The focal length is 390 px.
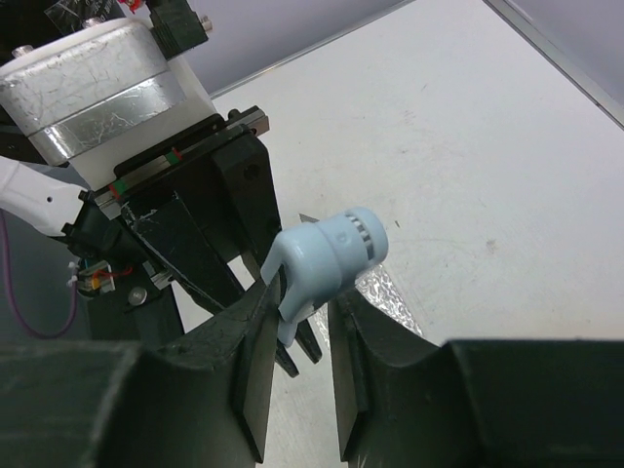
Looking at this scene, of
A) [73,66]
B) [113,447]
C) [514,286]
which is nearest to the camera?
[113,447]

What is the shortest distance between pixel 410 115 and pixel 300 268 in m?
0.578

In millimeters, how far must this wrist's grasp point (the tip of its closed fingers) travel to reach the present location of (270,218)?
41

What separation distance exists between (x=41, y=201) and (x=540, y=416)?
1.782 ft

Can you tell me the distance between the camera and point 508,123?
586 mm

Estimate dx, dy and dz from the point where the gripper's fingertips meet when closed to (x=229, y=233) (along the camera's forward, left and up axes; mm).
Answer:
(48, 38, 18)

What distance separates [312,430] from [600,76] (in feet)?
2.196

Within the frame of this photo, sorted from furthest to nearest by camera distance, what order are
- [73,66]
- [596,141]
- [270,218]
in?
1. [596,141]
2. [270,218]
3. [73,66]

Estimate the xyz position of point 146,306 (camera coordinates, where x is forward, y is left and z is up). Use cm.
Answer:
(57.9, 24.7, -11.2)

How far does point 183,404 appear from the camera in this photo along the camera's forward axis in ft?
0.157

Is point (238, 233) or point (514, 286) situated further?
point (514, 286)

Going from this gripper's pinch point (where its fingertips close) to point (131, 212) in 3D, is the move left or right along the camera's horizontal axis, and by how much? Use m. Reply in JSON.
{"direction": "left", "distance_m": 0.064}

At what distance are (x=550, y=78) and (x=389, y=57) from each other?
0.262 meters

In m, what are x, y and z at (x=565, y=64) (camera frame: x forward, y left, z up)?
(0.609, -0.409, 0.269)

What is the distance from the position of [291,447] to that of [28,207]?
1.394ft

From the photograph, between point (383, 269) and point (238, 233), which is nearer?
point (238, 233)

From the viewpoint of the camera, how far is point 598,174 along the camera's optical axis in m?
0.528

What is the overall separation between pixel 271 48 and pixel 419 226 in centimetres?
48.0

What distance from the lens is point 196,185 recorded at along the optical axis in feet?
0.531

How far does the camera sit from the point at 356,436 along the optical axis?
7.6 cm

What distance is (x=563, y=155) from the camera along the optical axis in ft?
1.800

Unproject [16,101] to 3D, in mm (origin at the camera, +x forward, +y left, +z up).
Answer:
(94, 73, 32)

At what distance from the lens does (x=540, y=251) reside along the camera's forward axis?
0.504 meters

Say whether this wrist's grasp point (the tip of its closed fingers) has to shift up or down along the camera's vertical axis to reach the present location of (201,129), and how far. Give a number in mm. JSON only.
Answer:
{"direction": "up", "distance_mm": 61}

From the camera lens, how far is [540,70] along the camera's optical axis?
611 mm

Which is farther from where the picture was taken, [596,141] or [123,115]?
[596,141]

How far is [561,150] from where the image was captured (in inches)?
21.76
